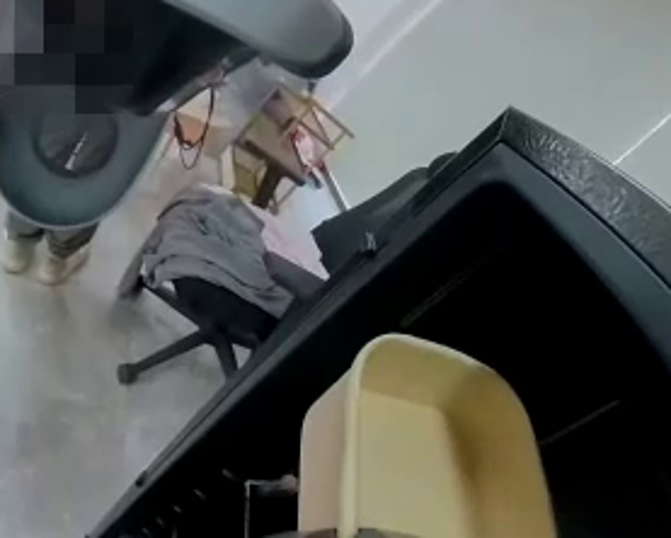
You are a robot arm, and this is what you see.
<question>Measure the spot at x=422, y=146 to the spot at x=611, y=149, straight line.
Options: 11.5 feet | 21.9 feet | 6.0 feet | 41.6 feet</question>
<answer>6.0 feet</answer>
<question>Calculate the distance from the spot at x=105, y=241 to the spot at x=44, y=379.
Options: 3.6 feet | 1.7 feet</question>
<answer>3.6 feet</answer>
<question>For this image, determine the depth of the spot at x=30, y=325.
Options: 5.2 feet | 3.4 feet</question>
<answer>5.2 feet</answer>
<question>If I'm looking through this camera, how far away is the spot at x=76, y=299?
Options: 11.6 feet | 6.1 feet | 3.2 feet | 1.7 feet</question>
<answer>6.1 feet</answer>
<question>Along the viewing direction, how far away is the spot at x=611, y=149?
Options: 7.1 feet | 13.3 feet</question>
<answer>7.1 feet</answer>
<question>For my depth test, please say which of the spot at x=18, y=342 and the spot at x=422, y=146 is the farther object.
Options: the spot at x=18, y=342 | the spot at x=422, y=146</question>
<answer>the spot at x=422, y=146</answer>
